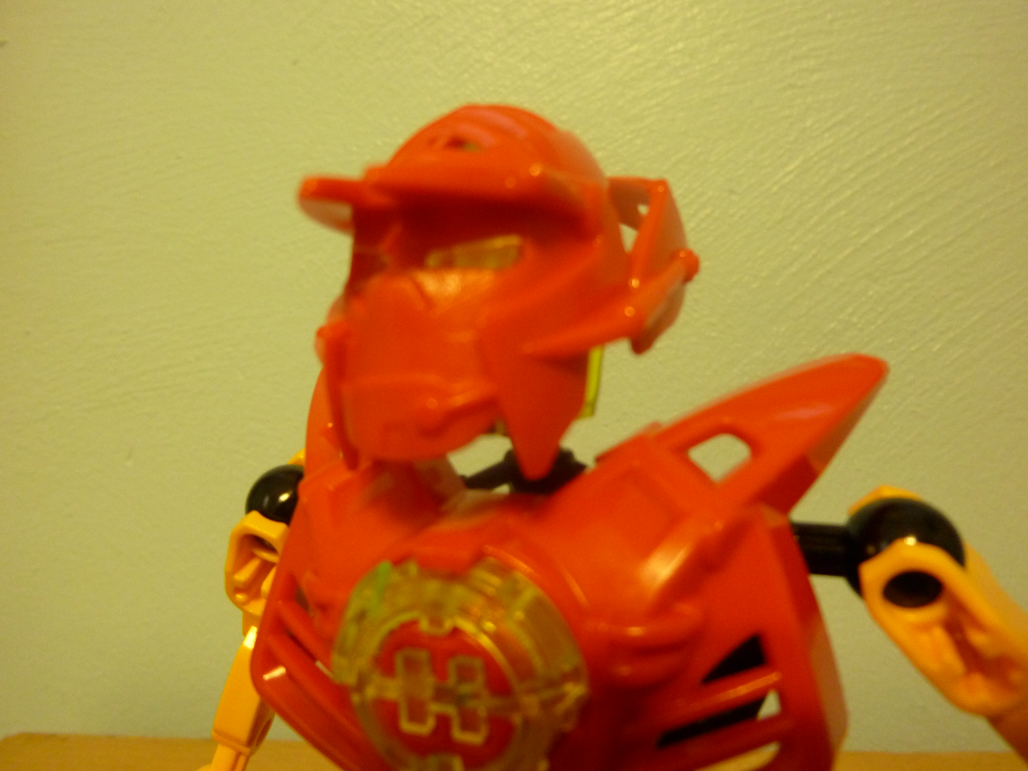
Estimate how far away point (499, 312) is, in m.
0.06
